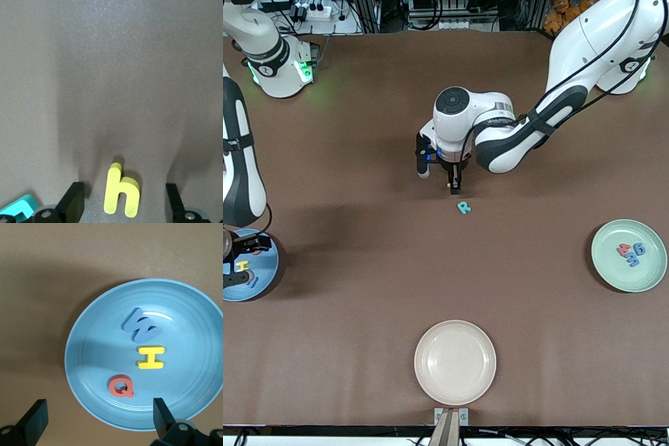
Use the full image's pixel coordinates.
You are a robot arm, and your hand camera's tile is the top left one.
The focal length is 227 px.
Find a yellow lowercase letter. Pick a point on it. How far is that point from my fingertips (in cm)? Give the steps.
Where the fingertips would meet: at (123, 200), depth ≈ 16.4 cm
Yellow lowercase letter: at (110, 193), depth ≈ 15.0 cm
Forward = object depth - fingertip depth = 15.0 - 16.4 = -1.4 cm
Right of the fingertips ≈ -0.8 cm
Down from the fingertips ≈ -1.0 cm
Total distance = √(forward² + right² + down²) = √((-1.4)² + (-0.8)² + (-1.0)²) = 1.9 cm
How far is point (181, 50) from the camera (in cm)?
14.1
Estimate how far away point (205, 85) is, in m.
0.143
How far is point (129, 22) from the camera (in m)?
0.141
